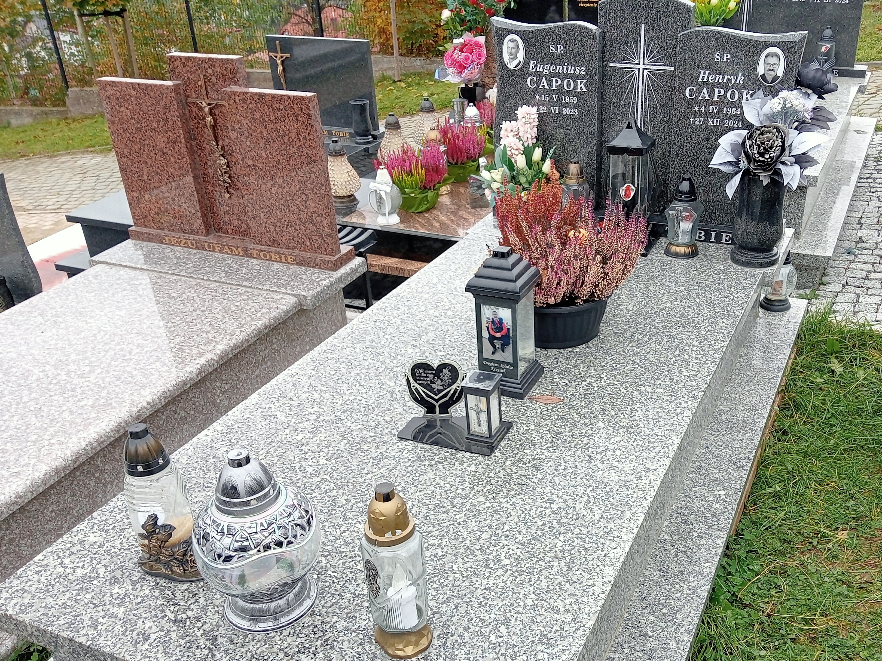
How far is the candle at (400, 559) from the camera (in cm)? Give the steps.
Edges: (384, 483), (403, 658)
Actual span: about 29.2 cm
Span in the image = sqrt((403 - 384)^2 + (658 - 483)^2) = 176 px
Focal length: about 900 px
Distance = focal length * actual span / span in the image = 900 * 29.2 / 176 = 149.3 cm
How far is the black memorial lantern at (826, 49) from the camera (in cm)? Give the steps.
Edges: (831, 26), (822, 68)
Actual span: about 22.6 cm
Span in the image = sqrt((831 - 822)^2 + (68 - 26)^2) = 43 px
Distance = focal length * actual span / span in the image = 900 * 22.6 / 43 = 473.0 cm
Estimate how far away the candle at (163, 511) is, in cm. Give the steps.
Edges: (141, 422), (174, 580)
Actual span: about 28.6 cm
Span in the image = sqrt((174 - 141)^2 + (580 - 422)^2) = 161 px
Distance = focal length * actual span / span in the image = 900 * 28.6 / 161 = 159.9 cm
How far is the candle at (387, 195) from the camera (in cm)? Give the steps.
Edges: (378, 168), (396, 224)
Actual span: about 24.5 cm
Span in the image = sqrt((396 - 378)^2 + (224 - 168)^2) = 59 px
Distance = focal length * actual span / span in the image = 900 * 24.5 / 59 = 373.7 cm
